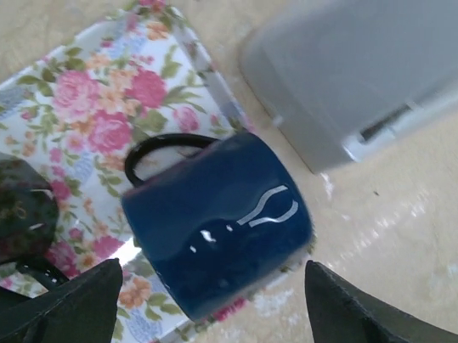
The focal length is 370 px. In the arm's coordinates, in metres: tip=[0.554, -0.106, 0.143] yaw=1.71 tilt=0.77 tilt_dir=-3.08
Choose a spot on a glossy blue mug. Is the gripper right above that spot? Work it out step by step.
Glossy blue mug: at (219, 224)
Spot straight below the gripper: (210, 251)
Error right in the picture ≈ 0.005 m
Error up in the picture ≈ 0.013 m
Picture right, in the arm's axes = (cos(yaw), sin(yaw)) = (cos(1.71), sin(1.71)) = (-0.139, 0.990)
Picture up, in the arm's axes = (-sin(yaw), cos(yaw)) = (-0.990, -0.139)
Move = error right × picture right + error up × picture up = 0.005 × (-0.139, 0.990) + 0.013 × (-0.990, -0.139) = (-0.014, 0.003) m
New position = tip + move = (0.554, -0.106) + (-0.014, 0.003) = (0.540, -0.103) m
Length of the move = √((-0.014)² + 0.003²) = 0.014 m
Lined up (within 0.02 m)? 0.014 < 0.02, so yes
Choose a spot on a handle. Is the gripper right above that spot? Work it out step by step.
Handle: at (150, 152)
Spot straight below the gripper: (210, 251)
Error right in the picture ≈ -0.040 m
Error up in the picture ≈ 0.055 m
Picture right, in the arm's axes = (cos(yaw), sin(yaw)) = (cos(1.71), sin(1.71)) = (-0.139, 0.990)
Picture up, in the arm's axes = (-sin(yaw), cos(yaw)) = (-0.990, -0.139)
Move = error right × picture right + error up × picture up = -0.040 × (-0.139, 0.990) + 0.055 × (-0.990, -0.139) = (-0.049, -0.047) m
New position = tip + move = (0.554, -0.106) + (-0.049, -0.047) = (0.505, -0.153) m
Length of the move = √((-0.049)² + (-0.047)²) = 0.068 m
Lined up (within 0.02 m)? 0.068 ≥ 0.02, so no
